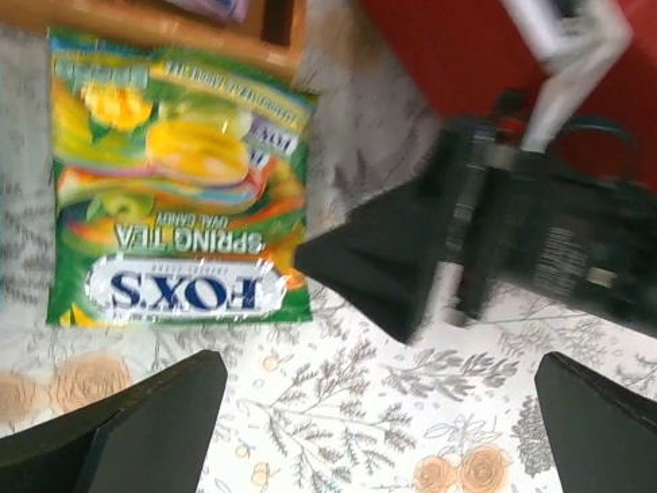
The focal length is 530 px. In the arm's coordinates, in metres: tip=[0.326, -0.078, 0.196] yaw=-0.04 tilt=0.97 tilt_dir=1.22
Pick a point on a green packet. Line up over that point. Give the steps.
Green packet: at (180, 146)
Where the gripper would land: (255, 333)
Offset right in the picture ≈ -0.046 m
Offset up in the picture ≈ 0.100 m
Picture right, in the arm's axes = (cos(yaw), sin(yaw)) = (cos(-0.04), sin(-0.04)) = (0.999, -0.040)
Picture up, in the arm's axes = (-sin(yaw), cos(yaw)) = (0.040, 0.999)
Move = offset right * picture right + offset up * picture up = -0.046 * (0.999, -0.040) + 0.100 * (0.040, 0.999) = (-0.042, 0.102) m
New position = tip + move = (0.326, -0.078) + (-0.042, 0.102) = (0.284, 0.024) m
Distance to move = sqrt((-0.042)^2 + 0.102^2) = 0.110 m
Lined up before moving (within 0.02 m)? 0.110 >= 0.02, so no
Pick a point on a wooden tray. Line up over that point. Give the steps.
Wooden tray: at (270, 19)
Where the gripper would land: (255, 333)
Offset right in the picture ≈ 0.004 m
Offset up in the picture ≈ 0.187 m
Picture right, in the arm's axes = (cos(yaw), sin(yaw)) = (cos(-0.04), sin(-0.04)) = (0.999, -0.040)
Picture up, in the arm's axes = (-sin(yaw), cos(yaw)) = (0.040, 0.999)
Move = offset right * picture right + offset up * picture up = 0.004 * (0.999, -0.040) + 0.187 * (0.040, 0.999) = (0.011, 0.187) m
New position = tip + move = (0.326, -0.078) + (0.011, 0.187) = (0.337, 0.109) m
Distance to move = sqrt(0.011^2 + 0.187^2) = 0.187 m
Lined up before moving (within 0.02 m)? 0.187 >= 0.02, so no
